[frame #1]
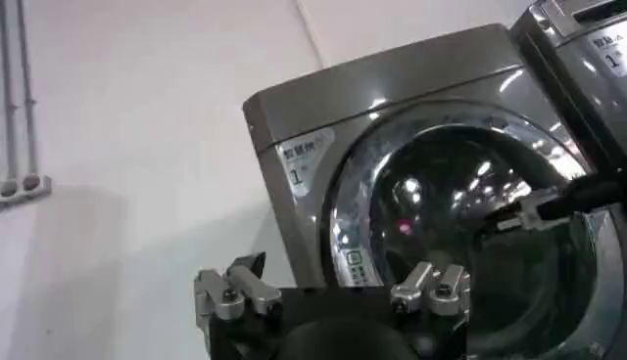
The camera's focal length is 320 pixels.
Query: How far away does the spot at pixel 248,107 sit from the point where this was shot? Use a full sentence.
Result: From the lens, the spot at pixel 248,107 is about 0.73 meters away.
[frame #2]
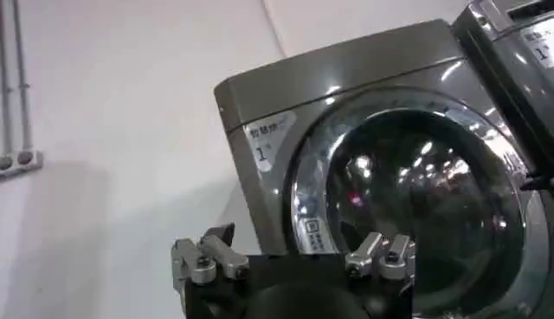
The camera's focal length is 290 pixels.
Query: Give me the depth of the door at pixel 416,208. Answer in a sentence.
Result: The distance between the camera and the door at pixel 416,208 comes out to 0.69 meters.
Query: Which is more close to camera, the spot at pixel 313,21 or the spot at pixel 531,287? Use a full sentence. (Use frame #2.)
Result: For the spot at pixel 313,21 versus the spot at pixel 531,287, closer to the camera is the spot at pixel 531,287.
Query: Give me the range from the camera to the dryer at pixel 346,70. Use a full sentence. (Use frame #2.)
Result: The dryer at pixel 346,70 lies at roughly 0.72 meters from the camera.
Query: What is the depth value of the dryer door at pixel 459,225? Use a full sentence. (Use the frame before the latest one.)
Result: As far as I can tell, the dryer door at pixel 459,225 is 0.69 meters from the camera.
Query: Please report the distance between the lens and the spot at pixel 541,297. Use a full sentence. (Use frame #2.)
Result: In camera coordinates, the spot at pixel 541,297 has a depth of 0.58 meters.
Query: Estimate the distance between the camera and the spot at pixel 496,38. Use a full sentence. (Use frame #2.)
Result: The depth at the spot at pixel 496,38 is 0.76 meters.
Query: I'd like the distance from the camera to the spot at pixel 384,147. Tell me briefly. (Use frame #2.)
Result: The spot at pixel 384,147 sits 0.70 meters from the camera.
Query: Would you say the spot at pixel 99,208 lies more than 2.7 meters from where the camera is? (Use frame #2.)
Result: No
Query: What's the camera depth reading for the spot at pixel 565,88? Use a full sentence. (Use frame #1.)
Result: The range from the camera to the spot at pixel 565,88 is 0.77 meters.
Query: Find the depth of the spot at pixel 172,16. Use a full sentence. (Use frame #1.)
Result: The depth at the spot at pixel 172,16 is 1.72 meters.
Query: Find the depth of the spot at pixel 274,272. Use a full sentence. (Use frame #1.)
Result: The spot at pixel 274,272 lies at roughly 1.33 meters from the camera.
